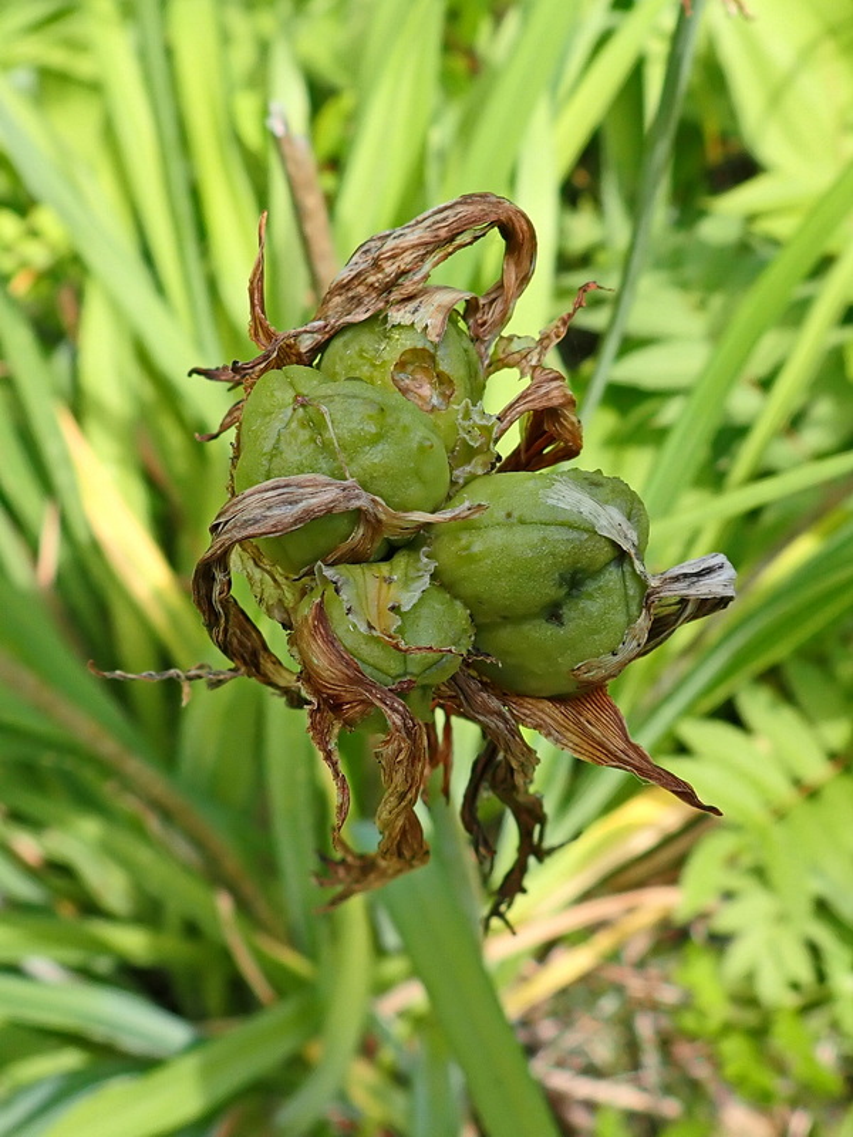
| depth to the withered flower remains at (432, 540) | 122mm |
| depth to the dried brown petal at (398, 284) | 129mm |
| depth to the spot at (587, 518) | 117mm |
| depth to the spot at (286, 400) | 119mm |
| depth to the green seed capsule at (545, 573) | 117mm |
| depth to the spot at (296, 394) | 119mm |
